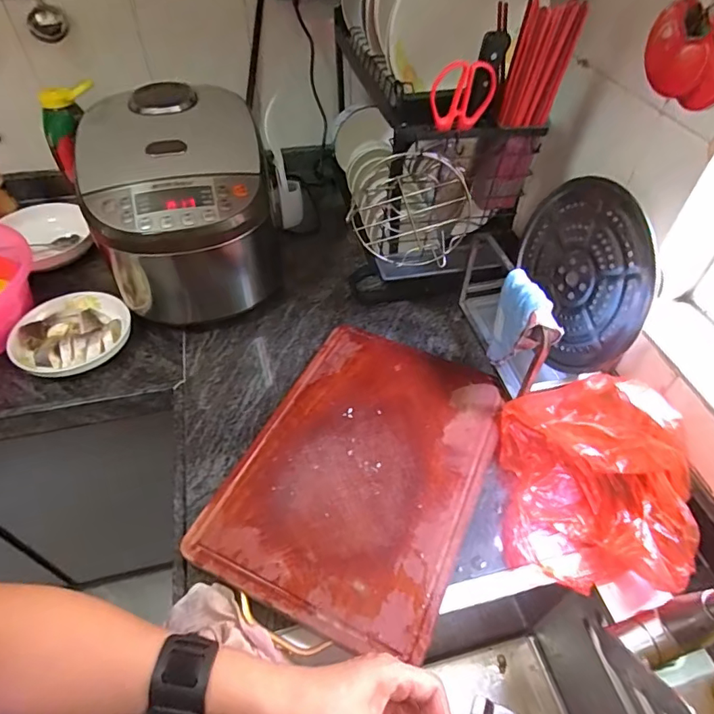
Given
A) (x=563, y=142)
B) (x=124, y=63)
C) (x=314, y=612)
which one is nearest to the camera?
(x=314, y=612)

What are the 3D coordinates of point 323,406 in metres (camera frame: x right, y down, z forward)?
(-0.045, 0.066, 0.651)

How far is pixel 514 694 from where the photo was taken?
0.63 meters

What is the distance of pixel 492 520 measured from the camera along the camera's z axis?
22.99 inches

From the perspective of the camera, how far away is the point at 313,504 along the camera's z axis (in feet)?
1.84

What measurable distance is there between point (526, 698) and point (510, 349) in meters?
0.46

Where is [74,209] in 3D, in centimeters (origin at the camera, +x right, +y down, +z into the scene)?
(-55.6, -28.9, 94.7)

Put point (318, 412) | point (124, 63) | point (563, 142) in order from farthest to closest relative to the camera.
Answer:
point (124, 63) > point (563, 142) > point (318, 412)

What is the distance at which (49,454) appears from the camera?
0.85 meters

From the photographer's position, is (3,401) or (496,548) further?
(3,401)

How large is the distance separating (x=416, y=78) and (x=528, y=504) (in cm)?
57.1

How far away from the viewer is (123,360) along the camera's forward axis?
730 mm

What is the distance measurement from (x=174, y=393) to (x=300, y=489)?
10.15 inches

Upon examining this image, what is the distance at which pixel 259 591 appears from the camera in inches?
19.60

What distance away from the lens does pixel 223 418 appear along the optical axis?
665mm

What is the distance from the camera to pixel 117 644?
326mm

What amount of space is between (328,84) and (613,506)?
918 millimetres

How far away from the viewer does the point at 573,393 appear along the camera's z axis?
0.62 m

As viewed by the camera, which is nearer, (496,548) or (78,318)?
(496,548)

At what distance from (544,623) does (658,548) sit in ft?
0.82

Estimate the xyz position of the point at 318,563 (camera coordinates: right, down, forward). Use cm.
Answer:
(-4.1, 22.1, 51.6)

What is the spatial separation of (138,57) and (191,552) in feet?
3.47

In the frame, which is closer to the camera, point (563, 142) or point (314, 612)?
point (314, 612)
